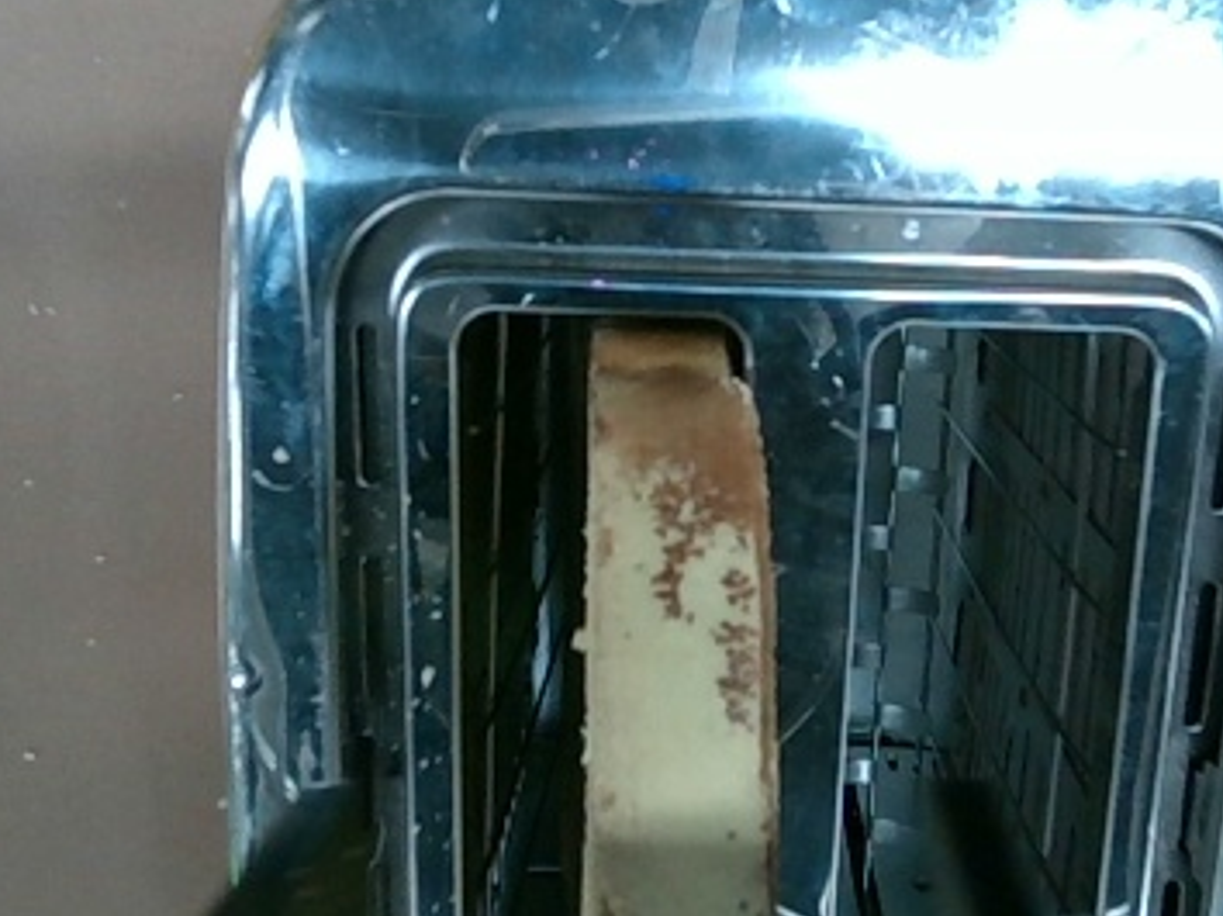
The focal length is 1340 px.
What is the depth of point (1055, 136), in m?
0.159
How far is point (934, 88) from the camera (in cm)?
15.8
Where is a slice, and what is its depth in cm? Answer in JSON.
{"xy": [682, 765], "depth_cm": 12.9}
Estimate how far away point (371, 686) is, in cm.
17.5
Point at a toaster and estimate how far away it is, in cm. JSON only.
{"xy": [1007, 160], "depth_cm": 16.0}
